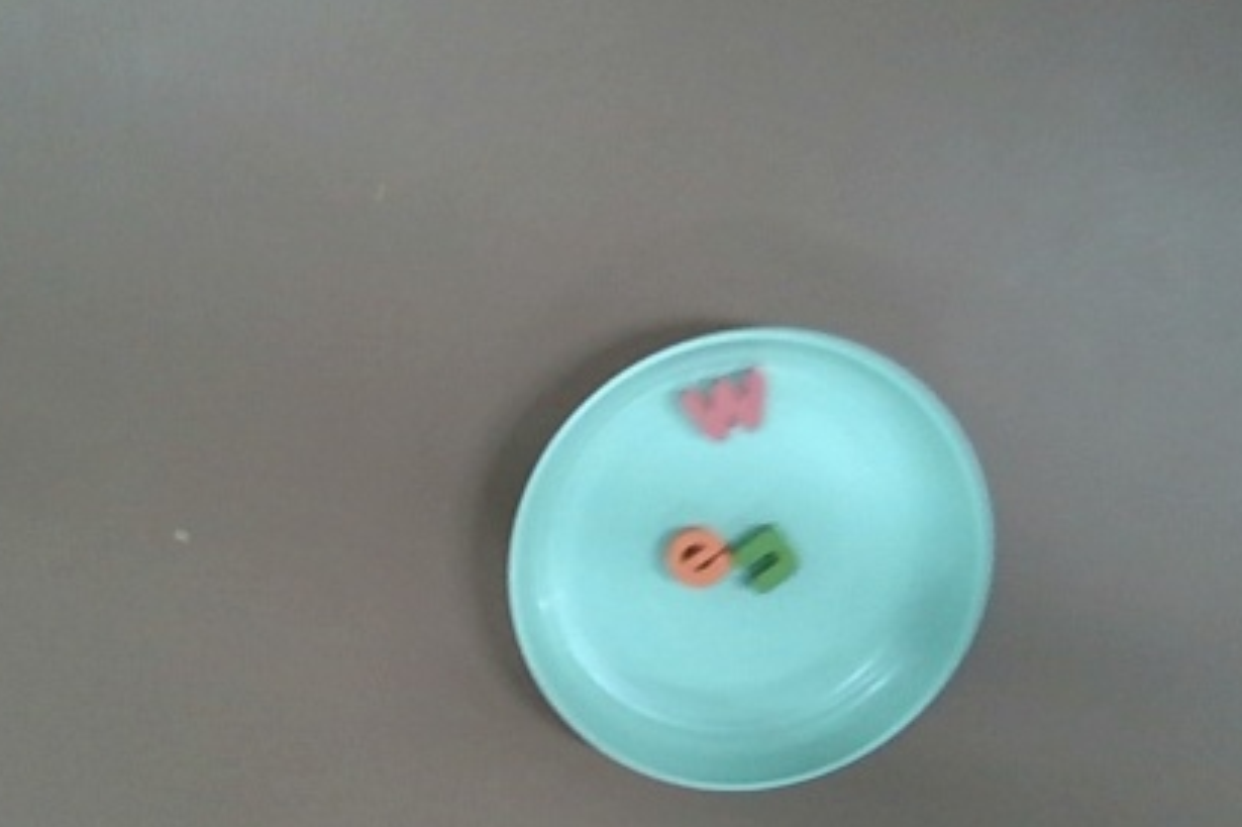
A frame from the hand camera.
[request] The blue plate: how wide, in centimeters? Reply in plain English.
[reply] The width of the blue plate is 19.8 centimeters.
